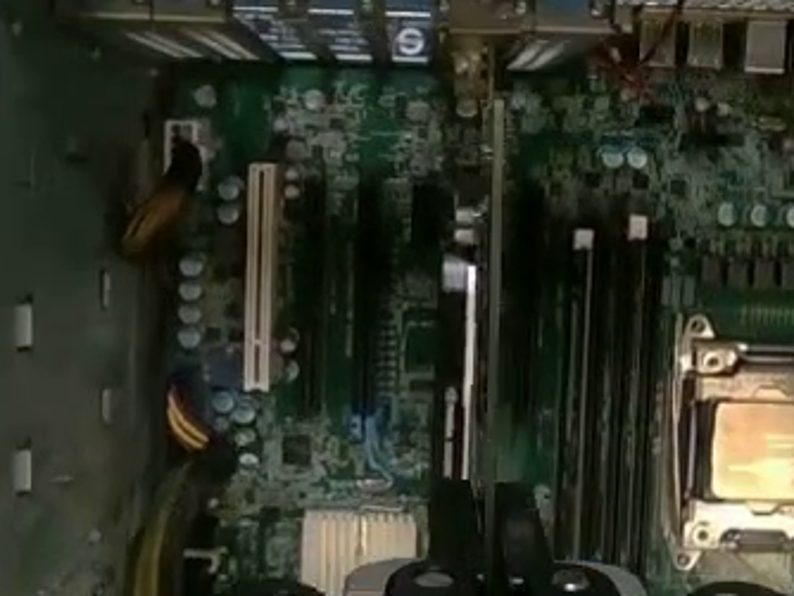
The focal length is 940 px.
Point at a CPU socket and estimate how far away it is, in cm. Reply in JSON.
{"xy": [761, 433], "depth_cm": 36.2}
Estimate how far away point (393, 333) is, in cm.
36.3
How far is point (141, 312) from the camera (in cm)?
34.2
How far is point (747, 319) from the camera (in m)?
0.366
